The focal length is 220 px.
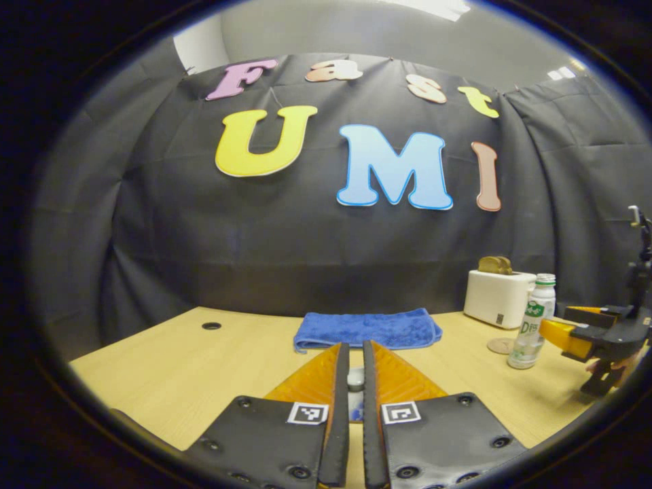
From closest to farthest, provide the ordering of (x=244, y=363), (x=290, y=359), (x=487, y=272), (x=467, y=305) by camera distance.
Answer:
(x=244, y=363) → (x=290, y=359) → (x=487, y=272) → (x=467, y=305)

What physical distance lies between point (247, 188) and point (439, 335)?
2.383 ft

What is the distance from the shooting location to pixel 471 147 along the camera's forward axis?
24.85 inches

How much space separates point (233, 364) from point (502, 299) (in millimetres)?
672

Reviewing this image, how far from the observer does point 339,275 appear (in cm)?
62.4

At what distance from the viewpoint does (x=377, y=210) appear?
2.036 ft

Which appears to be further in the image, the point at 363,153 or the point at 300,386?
the point at 363,153

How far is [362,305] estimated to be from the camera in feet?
2.056

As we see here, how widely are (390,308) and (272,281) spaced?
0.373m

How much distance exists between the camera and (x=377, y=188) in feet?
2.040

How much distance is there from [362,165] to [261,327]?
0.623m

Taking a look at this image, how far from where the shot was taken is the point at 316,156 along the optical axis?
0.634 metres

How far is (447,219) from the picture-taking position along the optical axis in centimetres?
61.8

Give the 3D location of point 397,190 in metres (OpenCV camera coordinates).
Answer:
(0.216, -0.190, 0.619)

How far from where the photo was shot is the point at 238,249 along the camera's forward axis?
2.077 ft

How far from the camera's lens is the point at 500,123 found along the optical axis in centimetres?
63.2

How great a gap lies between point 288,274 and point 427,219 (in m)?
0.464

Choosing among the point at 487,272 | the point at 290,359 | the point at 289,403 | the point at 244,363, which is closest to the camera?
the point at 289,403

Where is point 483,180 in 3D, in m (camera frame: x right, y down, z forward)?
(0.588, -0.284, 0.627)

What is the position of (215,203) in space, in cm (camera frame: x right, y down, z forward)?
(-36.3, -15.1, 63.3)

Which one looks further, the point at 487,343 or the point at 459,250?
the point at 459,250

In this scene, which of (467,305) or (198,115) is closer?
(467,305)

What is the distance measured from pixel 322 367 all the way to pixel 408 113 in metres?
0.901
